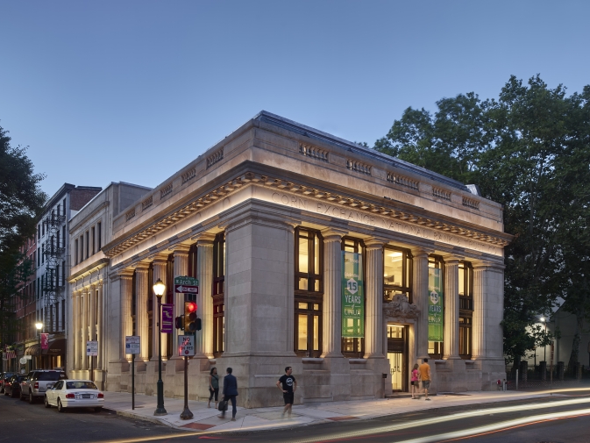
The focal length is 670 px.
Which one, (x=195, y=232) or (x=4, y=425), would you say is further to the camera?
(x=195, y=232)

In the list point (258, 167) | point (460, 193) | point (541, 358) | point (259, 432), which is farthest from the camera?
point (541, 358)

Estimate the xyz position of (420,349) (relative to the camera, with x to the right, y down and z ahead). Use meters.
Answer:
(6.24, 6.37, 33.25)

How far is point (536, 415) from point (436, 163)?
112ft

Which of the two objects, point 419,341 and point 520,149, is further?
point 520,149

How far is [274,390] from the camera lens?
26.6 metres

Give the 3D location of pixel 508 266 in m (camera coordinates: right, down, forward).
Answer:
(13.84, 2.89, 43.22)

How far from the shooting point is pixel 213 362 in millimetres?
29734

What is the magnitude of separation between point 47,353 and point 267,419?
1639 inches

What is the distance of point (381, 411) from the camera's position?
24.7 meters

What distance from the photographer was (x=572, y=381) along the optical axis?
43.7 m

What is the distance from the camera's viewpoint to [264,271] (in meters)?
27.0

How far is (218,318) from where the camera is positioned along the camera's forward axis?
101ft

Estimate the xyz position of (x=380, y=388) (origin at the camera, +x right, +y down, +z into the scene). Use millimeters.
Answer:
(3885, 7612, 30503)

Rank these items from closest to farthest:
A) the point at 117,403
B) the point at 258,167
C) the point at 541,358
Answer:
the point at 258,167, the point at 117,403, the point at 541,358

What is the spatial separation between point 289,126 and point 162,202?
8.13 m

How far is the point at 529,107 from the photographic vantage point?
138 feet

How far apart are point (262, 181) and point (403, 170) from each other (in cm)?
1004

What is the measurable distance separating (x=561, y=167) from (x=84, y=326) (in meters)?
35.9

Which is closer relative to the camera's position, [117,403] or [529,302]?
[117,403]

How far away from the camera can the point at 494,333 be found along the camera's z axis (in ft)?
126

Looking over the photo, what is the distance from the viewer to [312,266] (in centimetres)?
3005

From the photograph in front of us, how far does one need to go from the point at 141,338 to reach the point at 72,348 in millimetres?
19673
